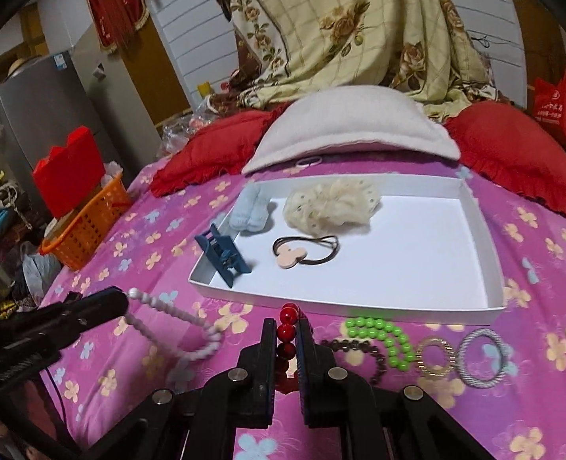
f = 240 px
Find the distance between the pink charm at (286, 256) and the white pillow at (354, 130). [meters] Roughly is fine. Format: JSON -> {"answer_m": 0.27}
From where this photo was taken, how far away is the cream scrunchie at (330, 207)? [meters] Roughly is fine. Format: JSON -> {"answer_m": 0.28}
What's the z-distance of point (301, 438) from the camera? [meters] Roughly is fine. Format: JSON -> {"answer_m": 0.14}
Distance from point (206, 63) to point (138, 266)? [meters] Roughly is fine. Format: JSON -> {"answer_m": 1.14}
